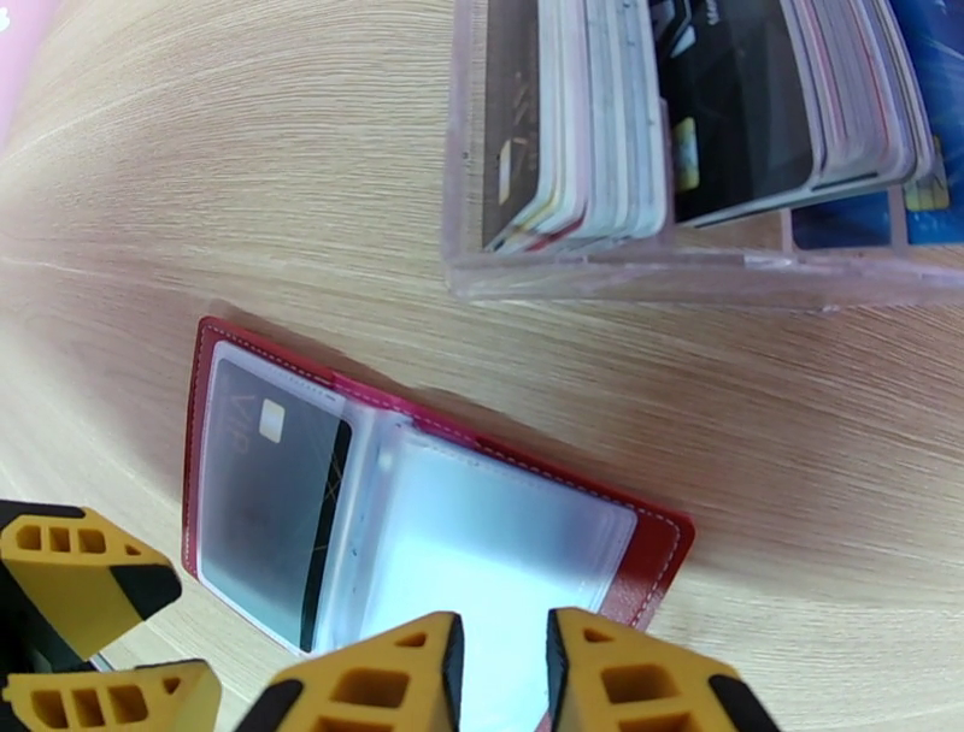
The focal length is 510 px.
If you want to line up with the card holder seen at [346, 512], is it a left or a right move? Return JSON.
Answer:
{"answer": "left"}
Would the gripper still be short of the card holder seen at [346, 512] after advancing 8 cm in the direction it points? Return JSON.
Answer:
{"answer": false}
